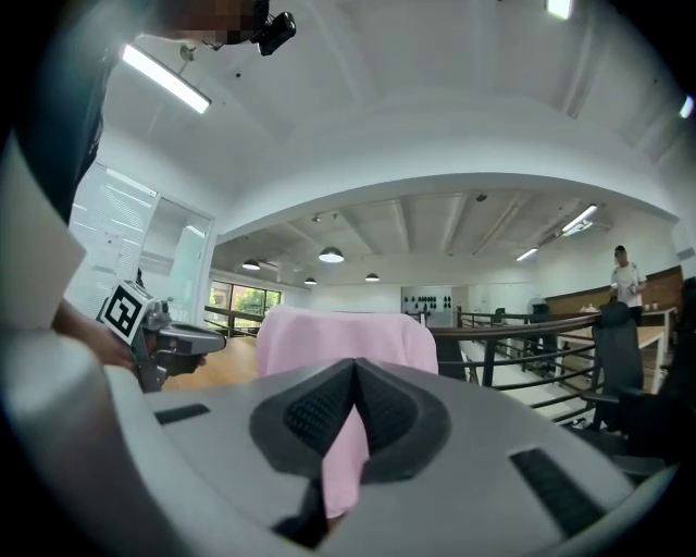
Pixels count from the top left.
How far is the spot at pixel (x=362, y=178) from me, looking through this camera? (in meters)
1.43 meters

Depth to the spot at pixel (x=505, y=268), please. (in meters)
4.93 meters

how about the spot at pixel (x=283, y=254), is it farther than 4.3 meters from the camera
Yep

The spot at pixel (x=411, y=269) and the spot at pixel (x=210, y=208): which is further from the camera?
The spot at pixel (x=411, y=269)

